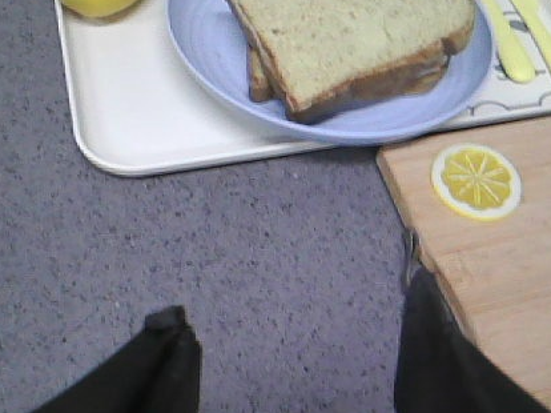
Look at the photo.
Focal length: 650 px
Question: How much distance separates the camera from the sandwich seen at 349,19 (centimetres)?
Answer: 40.1 centimetres.

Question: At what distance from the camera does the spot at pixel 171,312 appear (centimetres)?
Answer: 11.1 centimetres.

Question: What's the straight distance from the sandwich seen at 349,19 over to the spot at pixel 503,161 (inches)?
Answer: 5.2 inches.

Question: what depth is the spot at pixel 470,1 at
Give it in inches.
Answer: 16.0 inches.

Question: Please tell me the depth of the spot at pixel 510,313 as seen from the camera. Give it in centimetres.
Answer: 35.4 centimetres.

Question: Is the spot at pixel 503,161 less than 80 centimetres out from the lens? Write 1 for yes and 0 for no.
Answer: 1

